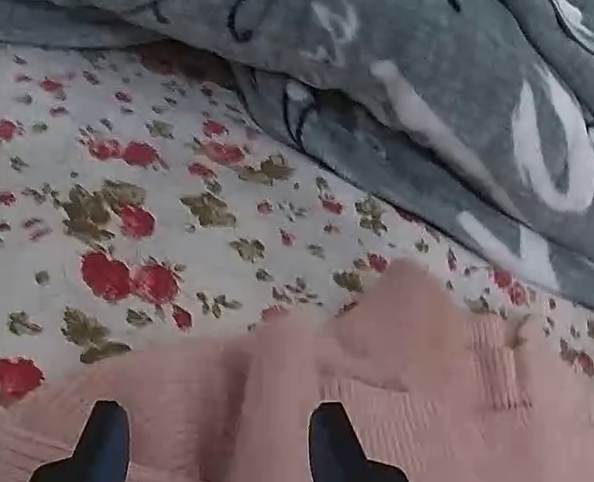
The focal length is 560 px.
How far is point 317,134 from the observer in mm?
315

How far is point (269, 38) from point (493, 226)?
7.03 inches

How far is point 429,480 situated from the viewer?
18.7cm

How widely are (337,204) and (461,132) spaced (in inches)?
3.16

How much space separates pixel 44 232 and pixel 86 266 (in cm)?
2.3

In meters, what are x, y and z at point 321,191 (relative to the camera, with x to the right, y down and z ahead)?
(0.014, -0.027, 0.306)

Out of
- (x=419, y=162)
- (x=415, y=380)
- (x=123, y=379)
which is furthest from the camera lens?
(x=419, y=162)

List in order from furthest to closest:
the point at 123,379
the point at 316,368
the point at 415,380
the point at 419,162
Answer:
the point at 419,162
the point at 415,380
the point at 316,368
the point at 123,379

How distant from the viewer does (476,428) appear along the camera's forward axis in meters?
0.221

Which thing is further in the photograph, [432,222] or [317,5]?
[432,222]

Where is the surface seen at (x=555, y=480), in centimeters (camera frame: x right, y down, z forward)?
(12.0, 10.3, 21.3)

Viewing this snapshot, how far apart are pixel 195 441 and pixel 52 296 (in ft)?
0.268

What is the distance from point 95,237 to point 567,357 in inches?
11.54

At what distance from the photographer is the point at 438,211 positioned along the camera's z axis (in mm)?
327

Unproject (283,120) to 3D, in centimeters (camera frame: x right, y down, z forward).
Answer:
(-0.7, -6.9, 31.5)

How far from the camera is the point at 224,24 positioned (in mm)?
262

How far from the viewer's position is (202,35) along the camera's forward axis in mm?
270

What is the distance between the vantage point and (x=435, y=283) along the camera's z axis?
26.6 cm

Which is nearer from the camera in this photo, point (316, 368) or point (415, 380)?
point (316, 368)

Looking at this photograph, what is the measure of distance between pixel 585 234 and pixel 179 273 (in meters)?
0.271

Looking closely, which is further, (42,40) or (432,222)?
(432,222)

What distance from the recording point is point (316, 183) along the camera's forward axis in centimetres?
30.9

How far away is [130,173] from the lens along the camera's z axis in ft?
0.830
